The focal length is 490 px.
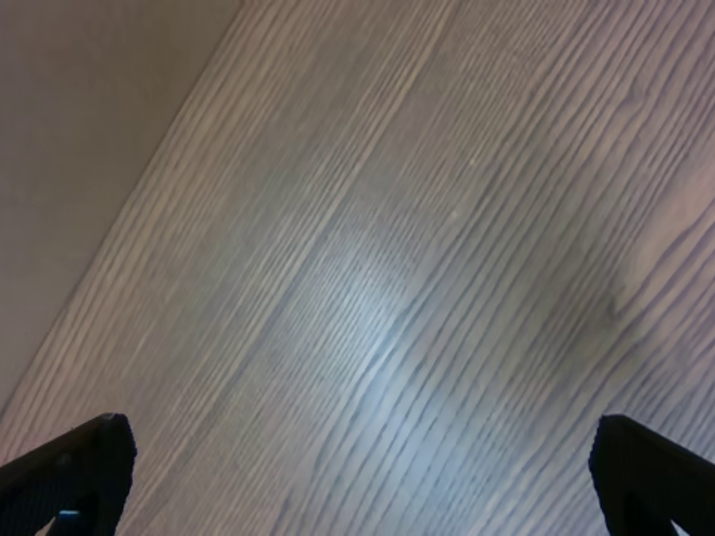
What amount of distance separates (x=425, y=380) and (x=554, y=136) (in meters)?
0.201

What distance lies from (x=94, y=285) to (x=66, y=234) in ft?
0.169

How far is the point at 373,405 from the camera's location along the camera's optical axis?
360mm

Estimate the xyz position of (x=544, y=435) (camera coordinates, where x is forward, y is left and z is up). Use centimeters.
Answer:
(33.5, -13.0, -11.6)

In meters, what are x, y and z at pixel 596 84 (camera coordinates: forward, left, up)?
(0.348, -0.173, 0.133)

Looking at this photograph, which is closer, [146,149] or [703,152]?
[703,152]

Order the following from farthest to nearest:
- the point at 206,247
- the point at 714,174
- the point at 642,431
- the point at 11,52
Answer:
the point at 206,247
the point at 714,174
the point at 11,52
the point at 642,431

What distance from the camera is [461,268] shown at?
1.166 ft

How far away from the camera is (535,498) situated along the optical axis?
13.07 inches

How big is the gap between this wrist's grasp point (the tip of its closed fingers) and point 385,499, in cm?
29.1

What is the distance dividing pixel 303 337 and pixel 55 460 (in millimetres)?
302

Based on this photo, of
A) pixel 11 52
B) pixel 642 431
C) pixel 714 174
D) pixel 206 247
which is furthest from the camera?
pixel 206 247

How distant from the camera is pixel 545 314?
0.342 metres

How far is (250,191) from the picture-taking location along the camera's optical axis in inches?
15.47

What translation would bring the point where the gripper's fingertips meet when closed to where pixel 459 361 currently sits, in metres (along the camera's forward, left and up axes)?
(0.255, -0.074, -0.033)

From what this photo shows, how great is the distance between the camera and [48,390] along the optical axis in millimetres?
415

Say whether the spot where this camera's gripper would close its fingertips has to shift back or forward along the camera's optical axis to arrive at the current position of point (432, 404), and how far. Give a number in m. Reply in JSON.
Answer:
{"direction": "forward", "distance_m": 0.256}

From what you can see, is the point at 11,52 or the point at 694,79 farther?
the point at 694,79

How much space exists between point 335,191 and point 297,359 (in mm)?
134

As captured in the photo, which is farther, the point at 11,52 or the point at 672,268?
the point at 672,268

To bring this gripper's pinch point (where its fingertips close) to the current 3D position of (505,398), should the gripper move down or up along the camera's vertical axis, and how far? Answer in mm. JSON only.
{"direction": "down", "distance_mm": 58}

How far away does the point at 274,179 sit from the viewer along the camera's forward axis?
39.0 centimetres

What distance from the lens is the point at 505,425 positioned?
13.39 inches

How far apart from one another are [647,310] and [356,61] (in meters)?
0.283

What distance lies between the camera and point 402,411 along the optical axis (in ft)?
1.164

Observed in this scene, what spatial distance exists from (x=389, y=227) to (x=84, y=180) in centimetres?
24.1

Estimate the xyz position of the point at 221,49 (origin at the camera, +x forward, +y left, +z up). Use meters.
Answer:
(0.410, 0.117, 0.187)
